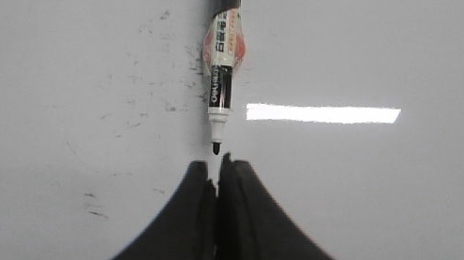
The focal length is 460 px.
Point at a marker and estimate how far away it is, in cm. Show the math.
Location: (224, 49)
Edge pixels: (202, 51), (245, 51)
Span in the image = 245 - 202 = 43 px
Physical span: about 2.9 cm
Depth = focal length * physical span / span in the image = 460 * 2.9 / 43 = 31.0 cm
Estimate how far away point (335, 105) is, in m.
0.327
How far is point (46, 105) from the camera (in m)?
0.324
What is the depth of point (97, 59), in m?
0.328
